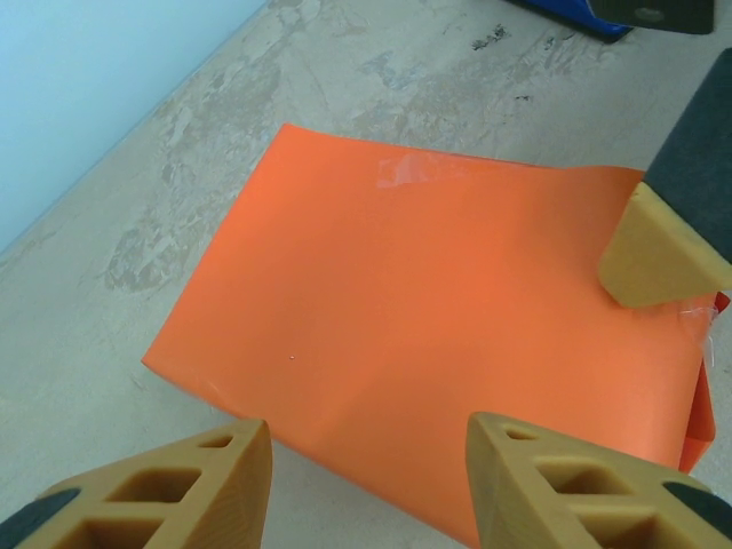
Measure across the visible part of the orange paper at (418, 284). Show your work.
Physical size ~ 22.6 cm
Endpoints: (245, 189), (707, 443)
Size in pixels = sqrt((707 - 245)**2 + (443 - 189)**2) = 527 px
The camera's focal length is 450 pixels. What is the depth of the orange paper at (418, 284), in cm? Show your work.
Distance from the camera = focal length * physical size / size in pixels = 450 * 22.6 / 527 = 19.3 cm
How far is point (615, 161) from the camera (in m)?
0.262
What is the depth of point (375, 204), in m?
0.212
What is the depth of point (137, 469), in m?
0.071
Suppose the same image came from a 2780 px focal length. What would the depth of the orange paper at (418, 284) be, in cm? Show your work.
Distance from the camera = focal length * physical size / size in pixels = 2780 * 22.6 / 527 = 119.2 cm
